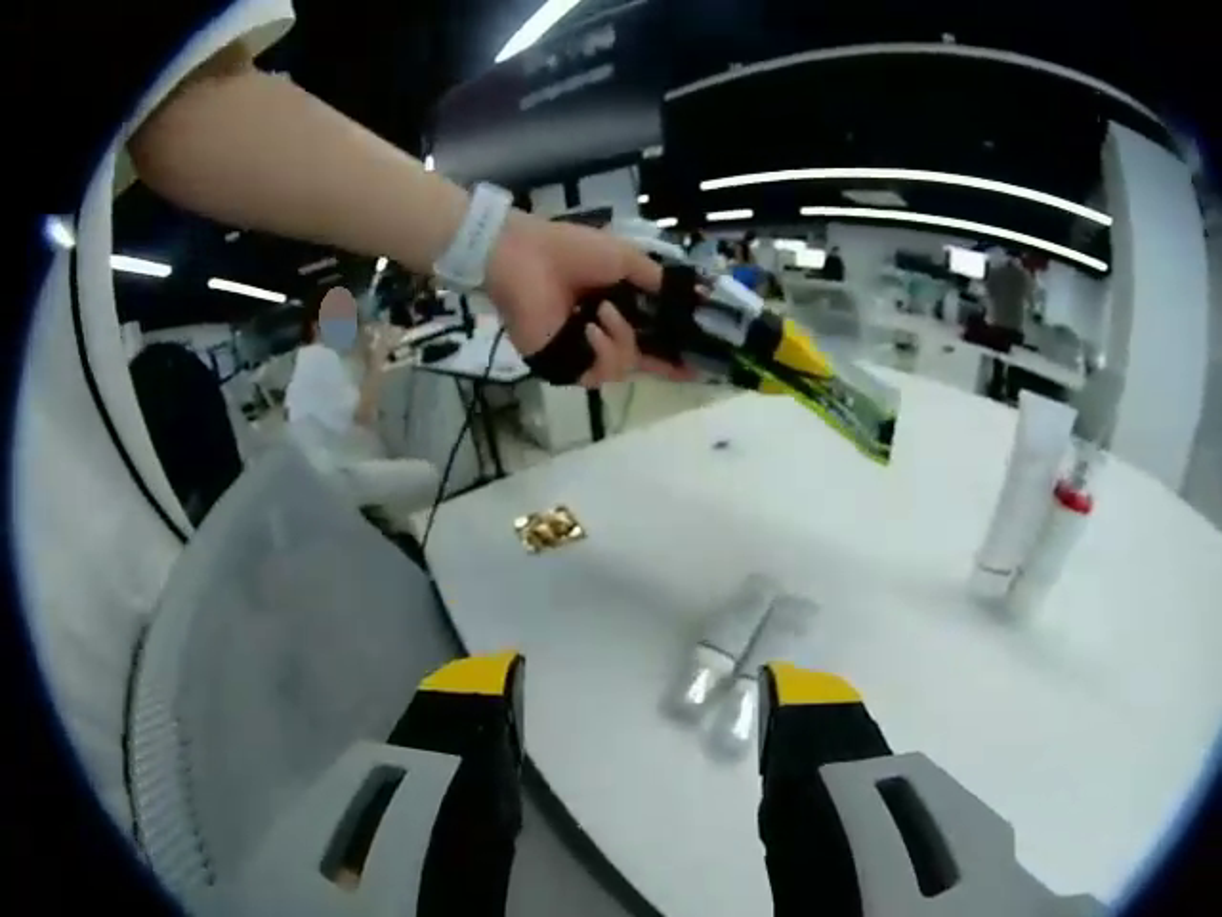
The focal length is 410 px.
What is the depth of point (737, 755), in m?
0.195
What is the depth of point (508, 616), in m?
0.310
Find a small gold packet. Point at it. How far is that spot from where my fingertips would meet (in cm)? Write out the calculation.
Where the fingertips would meet: pixel (670, 643), depth ≈ 12.8 cm
Small gold packet: pixel (545, 530), depth ≈ 41.4 cm
Ahead = object depth - fingertip depth = 41.4 - 12.8 = 28.6 cm
Right of the fingertips ≈ -10.7 cm
Down from the fingertips ≈ -0.1 cm
Distance = √(ahead² + right² + down²) = √(28.6² + (-10.7)² + (-0.1)²) = 30.5 cm
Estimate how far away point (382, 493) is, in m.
1.134
